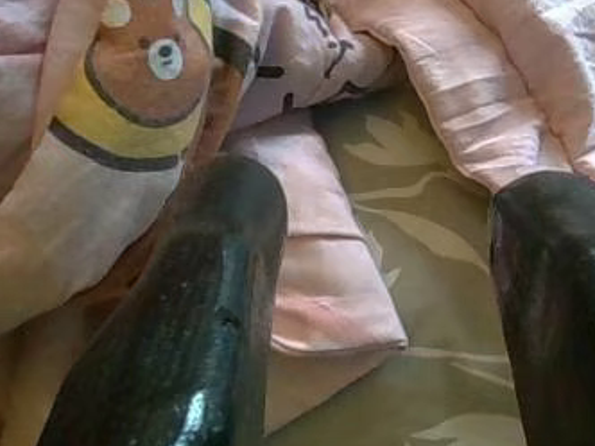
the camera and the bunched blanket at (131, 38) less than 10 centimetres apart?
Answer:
No.
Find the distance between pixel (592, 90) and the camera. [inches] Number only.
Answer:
10.9
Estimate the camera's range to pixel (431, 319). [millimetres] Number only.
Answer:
272
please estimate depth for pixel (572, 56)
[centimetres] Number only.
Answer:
27.7
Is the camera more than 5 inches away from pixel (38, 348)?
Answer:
Yes.
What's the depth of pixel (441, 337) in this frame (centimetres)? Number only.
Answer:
27.1
